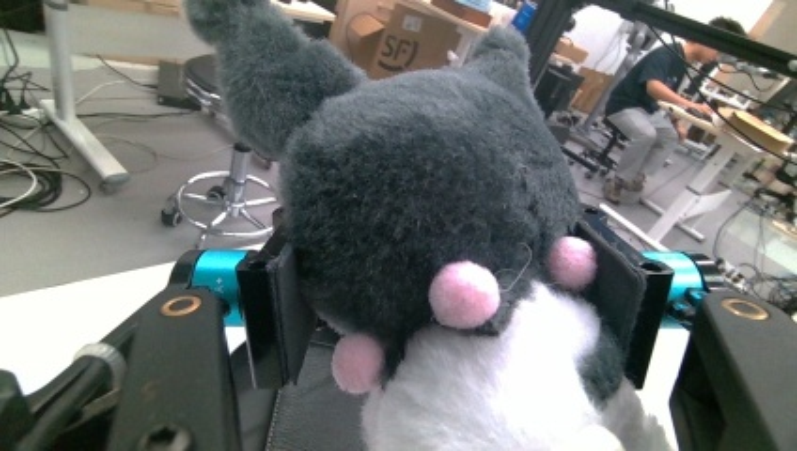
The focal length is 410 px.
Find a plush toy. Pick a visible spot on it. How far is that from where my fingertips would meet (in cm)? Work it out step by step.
Where the fingertips would meet: pixel (433, 252), depth ≈ 11.4 cm
Plush toy: pixel (427, 190), depth ≈ 7.7 cm
Ahead = object depth − fingertip depth = 7.7 − 11.4 = -3.7 cm
Right of the fingertips ≈ -0.4 cm
Down from the fingertips ≈ -1.4 cm
Straight-line distance = √(ahead² + right² + down²) = √((-3.7)² + (-0.4)² + (-1.4)²) = 4.0 cm
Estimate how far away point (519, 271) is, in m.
0.081
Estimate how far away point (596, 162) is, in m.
3.322
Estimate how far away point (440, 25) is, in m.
2.357
